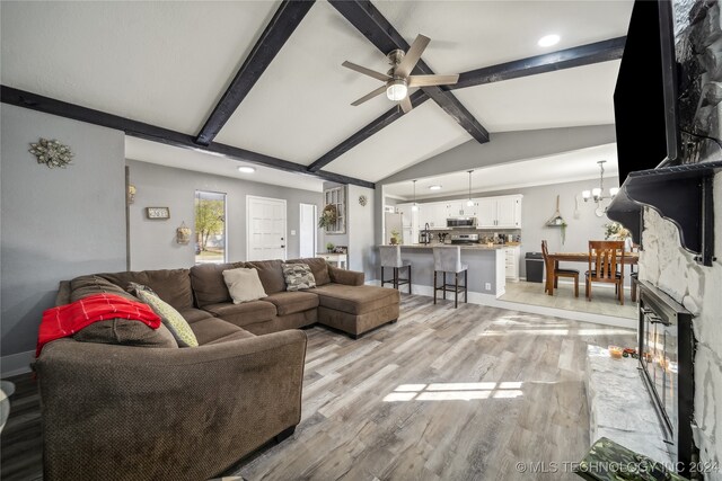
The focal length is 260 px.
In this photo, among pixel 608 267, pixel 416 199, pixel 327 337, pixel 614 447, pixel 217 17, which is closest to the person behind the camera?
pixel 614 447

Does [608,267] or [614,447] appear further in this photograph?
[608,267]

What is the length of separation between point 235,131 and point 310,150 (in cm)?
119

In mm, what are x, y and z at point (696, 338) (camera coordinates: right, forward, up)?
(1282, 1007, -375)

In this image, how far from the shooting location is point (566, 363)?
2.45m

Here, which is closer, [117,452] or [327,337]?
[117,452]

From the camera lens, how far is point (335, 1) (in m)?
1.96

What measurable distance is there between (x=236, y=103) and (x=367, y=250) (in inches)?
150

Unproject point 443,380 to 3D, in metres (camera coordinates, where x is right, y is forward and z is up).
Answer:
(0.69, 2.19, -1.16)

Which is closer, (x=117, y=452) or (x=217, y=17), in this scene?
(x=117, y=452)

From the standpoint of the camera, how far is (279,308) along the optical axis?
2.98 m

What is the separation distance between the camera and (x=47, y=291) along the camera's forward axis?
2471 millimetres

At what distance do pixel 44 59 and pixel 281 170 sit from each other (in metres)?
2.84

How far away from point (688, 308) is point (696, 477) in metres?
0.62

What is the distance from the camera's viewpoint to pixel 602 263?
14.4 feet

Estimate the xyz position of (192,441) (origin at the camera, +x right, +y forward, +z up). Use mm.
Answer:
(-762, 1190, -907)

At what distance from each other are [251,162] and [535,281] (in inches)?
252

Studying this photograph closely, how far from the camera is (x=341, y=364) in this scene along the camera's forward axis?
247 centimetres

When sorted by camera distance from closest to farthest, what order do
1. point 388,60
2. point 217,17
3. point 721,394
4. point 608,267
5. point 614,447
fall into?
point 721,394 → point 614,447 → point 217,17 → point 388,60 → point 608,267

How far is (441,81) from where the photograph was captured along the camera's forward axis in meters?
2.40

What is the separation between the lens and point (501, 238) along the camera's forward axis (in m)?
6.91

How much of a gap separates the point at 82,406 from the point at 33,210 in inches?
101

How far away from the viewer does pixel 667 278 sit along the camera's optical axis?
1356 mm
